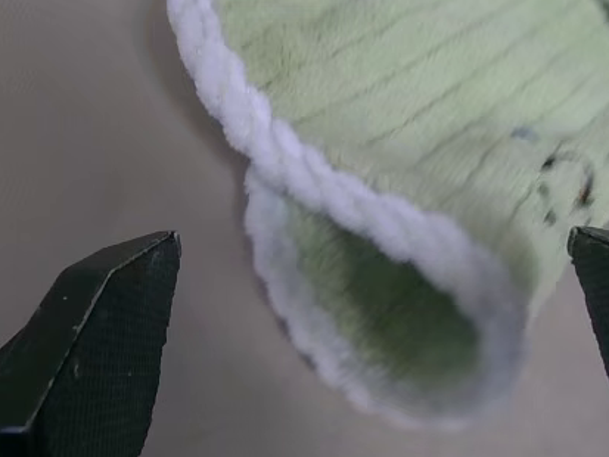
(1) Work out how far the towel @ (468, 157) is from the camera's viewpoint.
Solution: Its depth is about 136 mm.
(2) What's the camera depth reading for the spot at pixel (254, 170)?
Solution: Depth: 124 mm.
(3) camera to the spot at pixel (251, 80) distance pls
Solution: It's 126 mm away.
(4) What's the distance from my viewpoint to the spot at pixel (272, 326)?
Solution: 123 mm, roughly.
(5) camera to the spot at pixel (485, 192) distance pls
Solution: It's 126 mm away.
